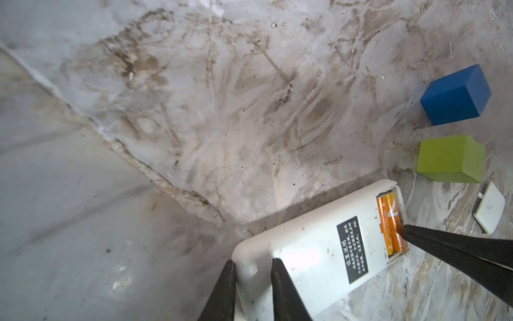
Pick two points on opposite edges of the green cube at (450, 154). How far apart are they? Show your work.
Physical size: about 3.7 cm
Edge pixels: (450, 182), (451, 135)
Size in pixels = sqrt((451 - 450)^2 + (182 - 135)^2) = 47 px
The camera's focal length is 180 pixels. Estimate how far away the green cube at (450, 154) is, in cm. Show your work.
Depth = focal length * physical size / size in pixels = 180 * 3.7 / 47 = 14.2 cm
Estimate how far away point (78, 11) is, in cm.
8.6
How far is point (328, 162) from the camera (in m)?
0.13
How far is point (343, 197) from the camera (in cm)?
12.5
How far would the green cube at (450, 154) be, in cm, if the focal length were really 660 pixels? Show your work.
Depth = focal length * physical size / size in pixels = 660 * 3.7 / 47 = 52.0 cm
